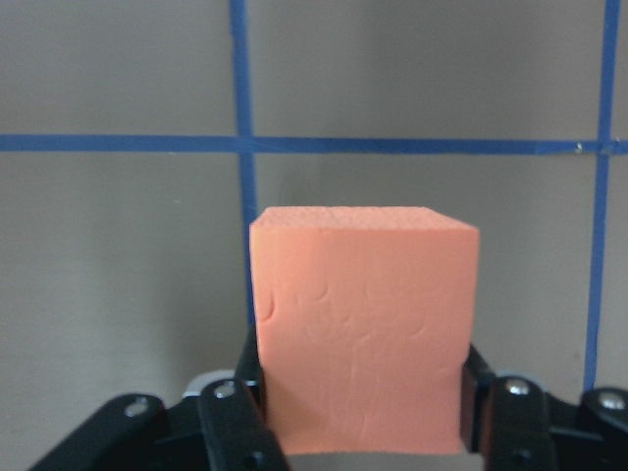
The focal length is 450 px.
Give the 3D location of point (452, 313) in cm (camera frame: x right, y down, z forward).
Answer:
(3.7, 2.1, 12.5)

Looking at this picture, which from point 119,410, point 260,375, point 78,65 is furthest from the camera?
point 78,65

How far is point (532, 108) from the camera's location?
300 mm

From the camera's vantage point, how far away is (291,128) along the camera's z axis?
0.279 meters

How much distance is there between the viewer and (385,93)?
0.927ft

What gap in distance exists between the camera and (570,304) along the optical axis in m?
0.321

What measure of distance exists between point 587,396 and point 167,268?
0.771ft

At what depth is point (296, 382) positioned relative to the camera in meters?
0.129

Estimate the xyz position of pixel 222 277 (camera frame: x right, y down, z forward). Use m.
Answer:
(-0.059, 0.025, 0.285)

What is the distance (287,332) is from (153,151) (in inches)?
7.47

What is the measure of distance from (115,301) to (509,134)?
0.274 metres

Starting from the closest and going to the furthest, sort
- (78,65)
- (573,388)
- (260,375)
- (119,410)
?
(119,410), (260,375), (78,65), (573,388)

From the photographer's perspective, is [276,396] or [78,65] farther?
[78,65]

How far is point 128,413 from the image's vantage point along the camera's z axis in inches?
4.00

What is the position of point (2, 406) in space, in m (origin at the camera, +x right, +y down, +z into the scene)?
(-0.190, 0.102, 0.273)

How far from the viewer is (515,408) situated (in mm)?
99

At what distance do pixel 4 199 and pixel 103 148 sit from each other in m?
0.067

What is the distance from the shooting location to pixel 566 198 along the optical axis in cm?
31.9

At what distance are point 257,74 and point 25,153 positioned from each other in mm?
145

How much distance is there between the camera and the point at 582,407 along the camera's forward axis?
0.339 feet

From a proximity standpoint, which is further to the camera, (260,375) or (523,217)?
(523,217)

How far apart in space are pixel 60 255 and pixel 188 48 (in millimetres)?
145

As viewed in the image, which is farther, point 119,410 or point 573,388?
point 573,388
